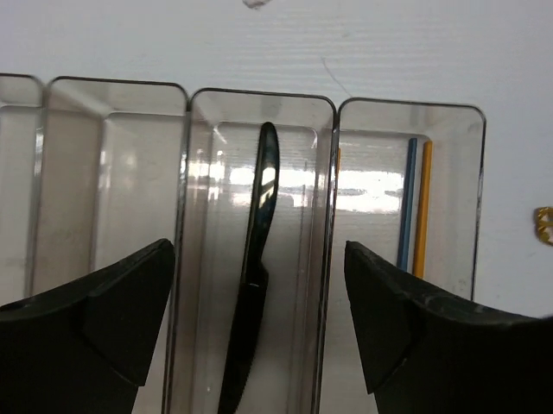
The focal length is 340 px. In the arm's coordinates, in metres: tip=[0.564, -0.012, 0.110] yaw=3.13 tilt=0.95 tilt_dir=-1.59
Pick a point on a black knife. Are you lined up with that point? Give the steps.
Black knife: pixel (248, 310)
Where the gripper would land if lowered straight down: (263, 242)
Gap right in the picture ≈ -0.010 m
Gap up in the picture ≈ -0.046 m
Picture right, in the arm's axes = (cos(yaw), sin(yaw)) = (cos(3.13), sin(3.13)) = (-1.000, 0.012)
Picture up, in the arm's axes = (-sin(yaw), cos(yaw)) = (-0.012, -1.000)
Move = gap right × picture right + gap up × picture up = -0.010 × (-1.000, 0.012) + (-0.046) × (-0.012, -1.000) = (0.011, 0.046) m
New position = tip + move = (0.564, -0.012) + (0.011, 0.046) = (0.575, 0.034) m
Distance to move = √(0.011² + 0.046²) = 0.047 m
Lined up (within 0.02 m)? 0.047 ≥ 0.02, so no
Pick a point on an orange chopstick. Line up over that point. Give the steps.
Orange chopstick: pixel (419, 254)
Where the gripper would land if lowered straight down: (263, 242)
Gap right in the picture ≈ 0.107 m
Gap up in the picture ≈ -0.008 m
Picture right, in the arm's axes = (cos(yaw), sin(yaw)) = (cos(3.13), sin(3.13)) = (-1.000, 0.012)
Picture up, in the arm's axes = (-sin(yaw), cos(yaw)) = (-0.012, -1.000)
Move = gap right × picture right + gap up × picture up = 0.107 × (-1.000, 0.012) + (-0.008) × (-0.012, -1.000) = (-0.107, 0.009) m
New position = tip + move = (0.564, -0.012) + (-0.107, 0.009) = (0.457, -0.003) m
Distance to move = √((-0.107)² + 0.009²) = 0.107 m
Lined up before moving (within 0.02 m)? 0.107 ≥ 0.02, so no
